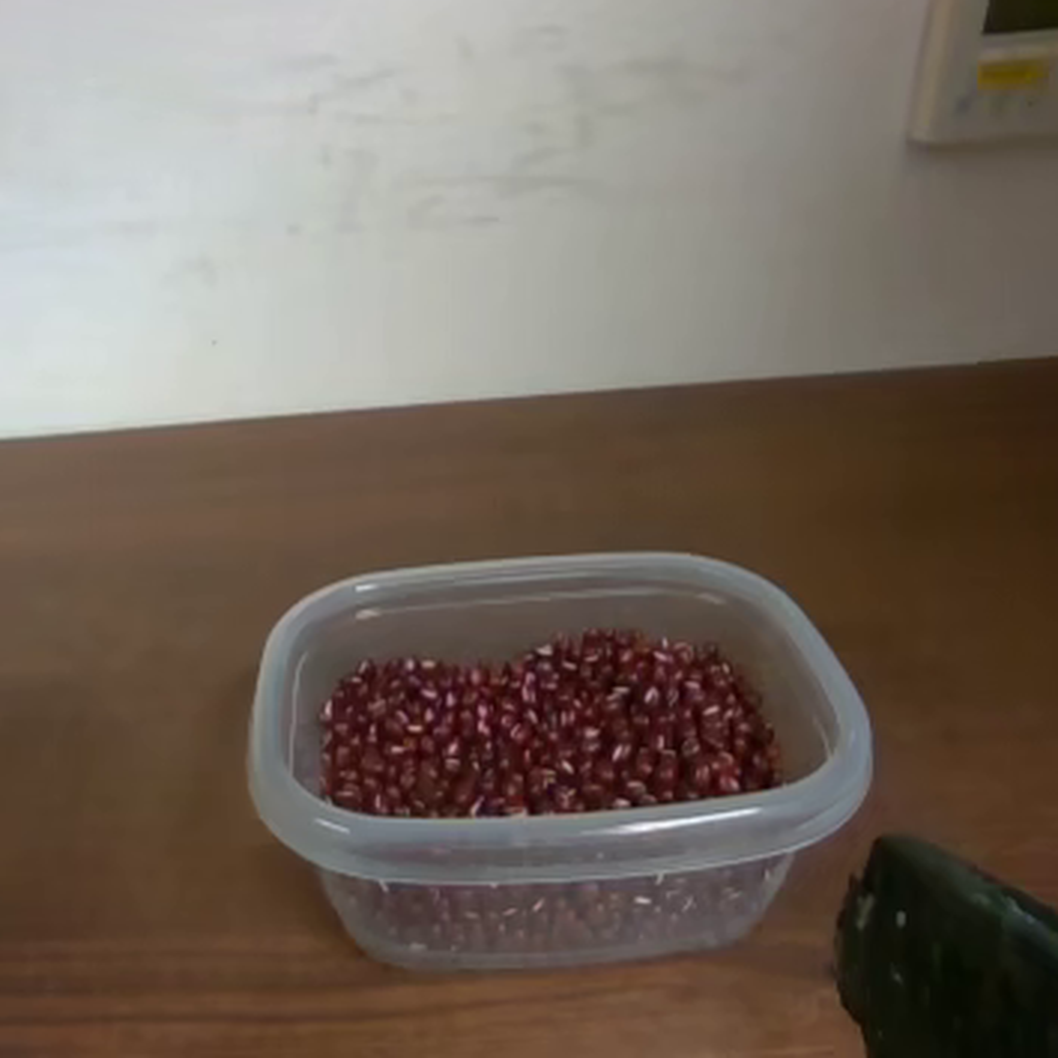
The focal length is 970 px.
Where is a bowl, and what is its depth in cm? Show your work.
Pixel: (539, 892)
Edges: (249, 780), (866, 743)
Apparent size = √((866 - 249)² + (780 - 743)²) = 618 px
True size ≈ 15.5 cm
Depth = focal length × true size / apparent size = 970 × 15.5 / 618 = 24.3 cm
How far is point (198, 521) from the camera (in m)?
0.516
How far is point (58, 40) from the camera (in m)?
0.519
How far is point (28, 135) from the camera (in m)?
0.541
